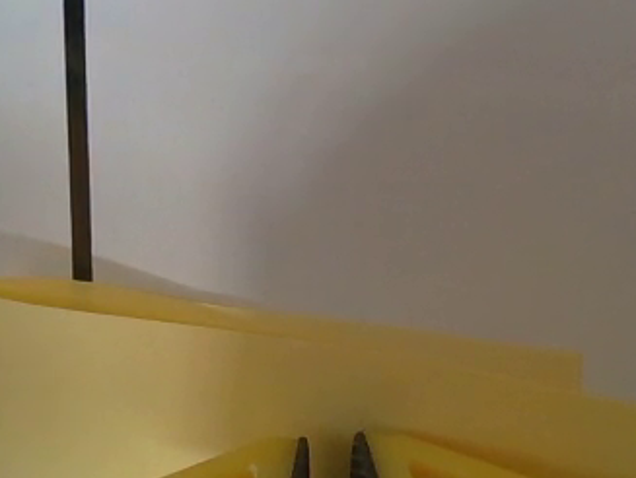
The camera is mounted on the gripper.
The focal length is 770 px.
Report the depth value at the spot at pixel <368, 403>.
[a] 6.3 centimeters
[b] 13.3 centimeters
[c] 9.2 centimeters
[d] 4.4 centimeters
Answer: [c]
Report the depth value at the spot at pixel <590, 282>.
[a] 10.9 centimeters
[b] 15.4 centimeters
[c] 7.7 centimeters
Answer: [c]
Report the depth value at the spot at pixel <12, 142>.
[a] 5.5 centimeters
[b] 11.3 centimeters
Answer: [b]
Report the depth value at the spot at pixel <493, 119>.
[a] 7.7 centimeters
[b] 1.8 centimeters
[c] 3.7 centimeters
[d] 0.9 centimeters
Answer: [a]
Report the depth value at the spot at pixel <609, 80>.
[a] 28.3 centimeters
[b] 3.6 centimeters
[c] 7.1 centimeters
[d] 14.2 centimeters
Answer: [c]
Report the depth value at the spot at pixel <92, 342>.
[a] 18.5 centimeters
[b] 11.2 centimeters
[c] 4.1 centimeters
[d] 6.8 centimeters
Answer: [b]
